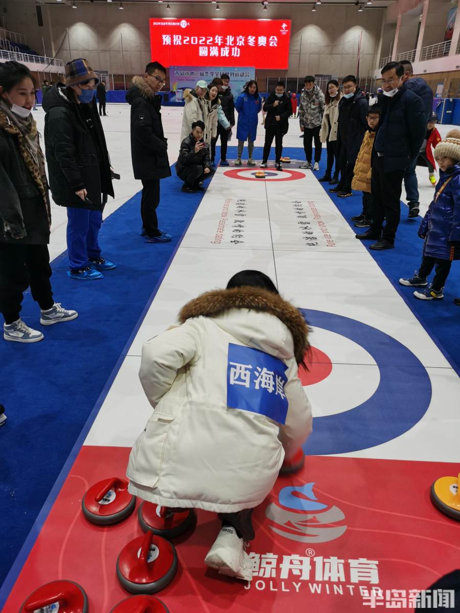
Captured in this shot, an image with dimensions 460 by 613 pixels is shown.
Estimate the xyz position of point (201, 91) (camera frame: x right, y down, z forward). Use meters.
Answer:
(-0.42, -3.14, 6.43)

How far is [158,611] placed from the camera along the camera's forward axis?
4.08 ft

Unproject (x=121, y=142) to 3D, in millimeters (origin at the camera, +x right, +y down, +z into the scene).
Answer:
(-2837, -4279, 11500)

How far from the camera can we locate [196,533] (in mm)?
1560

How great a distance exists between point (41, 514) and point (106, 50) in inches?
1384

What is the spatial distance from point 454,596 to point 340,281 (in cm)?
261

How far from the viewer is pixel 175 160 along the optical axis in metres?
9.26

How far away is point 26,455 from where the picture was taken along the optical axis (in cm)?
189

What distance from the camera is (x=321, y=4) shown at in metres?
28.7

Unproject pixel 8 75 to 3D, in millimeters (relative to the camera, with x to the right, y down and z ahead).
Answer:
(-1075, -1120, 2137)

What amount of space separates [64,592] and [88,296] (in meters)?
2.34

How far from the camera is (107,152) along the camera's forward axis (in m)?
3.46

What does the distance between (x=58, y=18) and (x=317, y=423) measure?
3688cm

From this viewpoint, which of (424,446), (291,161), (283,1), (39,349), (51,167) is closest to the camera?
(424,446)

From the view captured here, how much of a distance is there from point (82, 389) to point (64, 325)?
0.77 meters

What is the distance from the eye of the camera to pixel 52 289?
11.4 ft

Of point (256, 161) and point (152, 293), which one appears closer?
point (152, 293)

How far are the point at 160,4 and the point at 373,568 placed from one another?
3514 centimetres

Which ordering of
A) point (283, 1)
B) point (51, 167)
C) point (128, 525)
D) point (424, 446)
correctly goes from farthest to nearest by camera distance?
point (283, 1), point (51, 167), point (424, 446), point (128, 525)

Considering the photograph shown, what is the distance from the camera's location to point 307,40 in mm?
29609

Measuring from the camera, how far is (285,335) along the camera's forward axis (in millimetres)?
1377

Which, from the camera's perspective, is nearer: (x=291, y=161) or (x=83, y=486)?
(x=83, y=486)

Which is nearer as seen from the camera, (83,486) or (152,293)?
(83,486)
